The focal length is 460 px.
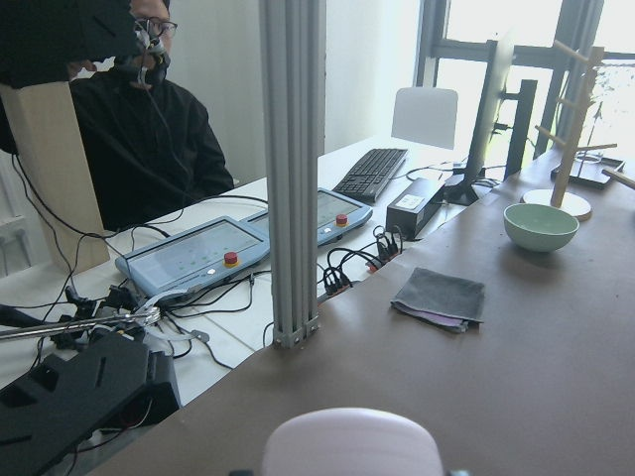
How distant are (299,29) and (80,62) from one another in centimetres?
63.6

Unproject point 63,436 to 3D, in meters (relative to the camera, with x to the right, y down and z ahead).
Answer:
(-0.279, 0.215, 0.503)

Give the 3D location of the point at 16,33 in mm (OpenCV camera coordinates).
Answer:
(-528, -364, 802)

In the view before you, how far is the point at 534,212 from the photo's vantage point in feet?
3.10

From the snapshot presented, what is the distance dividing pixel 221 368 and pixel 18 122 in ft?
2.01

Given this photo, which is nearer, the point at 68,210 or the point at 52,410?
the point at 52,410

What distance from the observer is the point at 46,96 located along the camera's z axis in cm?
86.7

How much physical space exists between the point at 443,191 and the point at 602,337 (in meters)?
0.69

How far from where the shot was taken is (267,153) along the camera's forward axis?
536 mm

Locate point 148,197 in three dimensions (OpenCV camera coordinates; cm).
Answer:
(-57.2, -14.5, 155.7)

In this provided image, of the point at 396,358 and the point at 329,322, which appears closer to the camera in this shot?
the point at 396,358

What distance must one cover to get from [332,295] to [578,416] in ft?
1.47

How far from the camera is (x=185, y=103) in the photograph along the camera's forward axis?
1594 mm

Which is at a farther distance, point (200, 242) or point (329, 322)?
point (200, 242)

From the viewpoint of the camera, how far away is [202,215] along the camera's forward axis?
125.6 centimetres

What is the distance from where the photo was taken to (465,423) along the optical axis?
53.7 cm

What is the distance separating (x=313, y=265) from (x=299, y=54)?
27.0 centimetres

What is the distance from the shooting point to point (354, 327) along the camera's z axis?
0.69 metres

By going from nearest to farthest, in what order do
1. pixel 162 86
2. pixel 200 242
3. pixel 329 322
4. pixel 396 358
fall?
pixel 396 358 → pixel 329 322 → pixel 200 242 → pixel 162 86

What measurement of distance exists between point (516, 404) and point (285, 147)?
1.365 feet

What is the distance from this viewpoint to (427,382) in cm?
59.5

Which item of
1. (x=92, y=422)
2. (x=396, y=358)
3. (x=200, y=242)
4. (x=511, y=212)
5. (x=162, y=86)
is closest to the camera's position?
(x=92, y=422)

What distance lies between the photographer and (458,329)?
0.68m
